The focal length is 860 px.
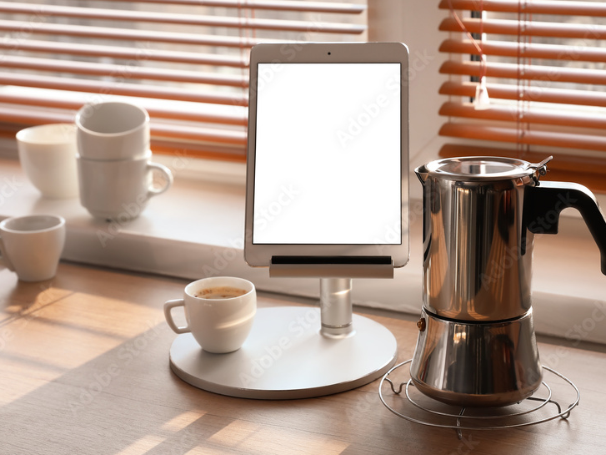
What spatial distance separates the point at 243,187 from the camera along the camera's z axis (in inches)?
65.5

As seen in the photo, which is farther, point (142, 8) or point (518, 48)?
point (142, 8)

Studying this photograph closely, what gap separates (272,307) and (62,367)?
0.30 metres

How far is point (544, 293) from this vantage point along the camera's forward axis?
1.14 m

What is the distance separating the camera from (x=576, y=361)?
1065mm

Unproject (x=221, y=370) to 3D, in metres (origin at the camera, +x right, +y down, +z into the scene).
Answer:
(-0.10, 0.17, 1.04)

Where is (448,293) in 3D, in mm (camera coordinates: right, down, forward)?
(157, 71, 917)

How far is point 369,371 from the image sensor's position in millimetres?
1028

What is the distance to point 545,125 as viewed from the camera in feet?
4.71

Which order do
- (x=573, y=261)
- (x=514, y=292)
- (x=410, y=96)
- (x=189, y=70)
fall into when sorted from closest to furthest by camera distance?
1. (x=514, y=292)
2. (x=573, y=261)
3. (x=410, y=96)
4. (x=189, y=70)

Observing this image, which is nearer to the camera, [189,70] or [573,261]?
[573,261]

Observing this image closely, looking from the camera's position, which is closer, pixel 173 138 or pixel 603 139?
pixel 603 139

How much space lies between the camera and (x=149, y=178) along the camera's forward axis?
1.50 m

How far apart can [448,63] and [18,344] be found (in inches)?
31.7

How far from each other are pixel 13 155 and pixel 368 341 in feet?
3.63

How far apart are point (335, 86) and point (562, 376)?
17.6 inches

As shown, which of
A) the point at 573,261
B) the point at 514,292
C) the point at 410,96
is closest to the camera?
the point at 514,292

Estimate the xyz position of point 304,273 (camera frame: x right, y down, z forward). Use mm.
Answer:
(2, 56, 1039)

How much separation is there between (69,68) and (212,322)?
96 cm

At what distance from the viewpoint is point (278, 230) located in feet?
3.46

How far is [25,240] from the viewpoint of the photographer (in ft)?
4.30

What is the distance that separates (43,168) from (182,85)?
36 centimetres

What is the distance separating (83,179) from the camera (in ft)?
4.78
